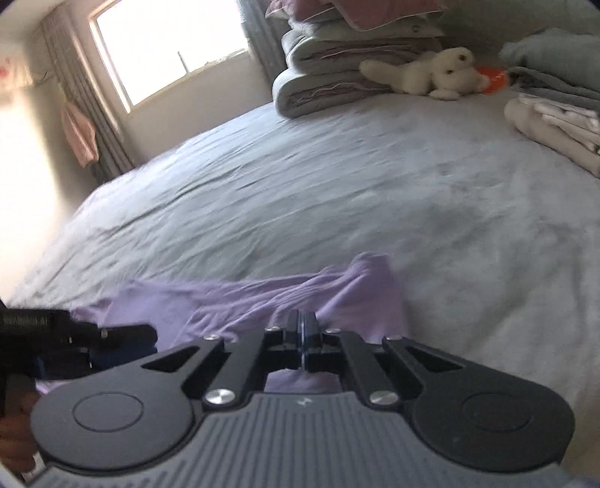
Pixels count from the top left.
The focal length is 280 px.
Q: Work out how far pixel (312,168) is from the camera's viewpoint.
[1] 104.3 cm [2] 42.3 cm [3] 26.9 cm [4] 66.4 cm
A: 2
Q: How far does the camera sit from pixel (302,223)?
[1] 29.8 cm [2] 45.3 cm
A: 1
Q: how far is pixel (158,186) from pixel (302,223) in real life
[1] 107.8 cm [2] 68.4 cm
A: 2
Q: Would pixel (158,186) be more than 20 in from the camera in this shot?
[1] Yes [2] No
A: 1
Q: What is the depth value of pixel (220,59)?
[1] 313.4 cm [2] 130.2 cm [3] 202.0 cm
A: 3
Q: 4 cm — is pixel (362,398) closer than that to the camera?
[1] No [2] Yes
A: 1
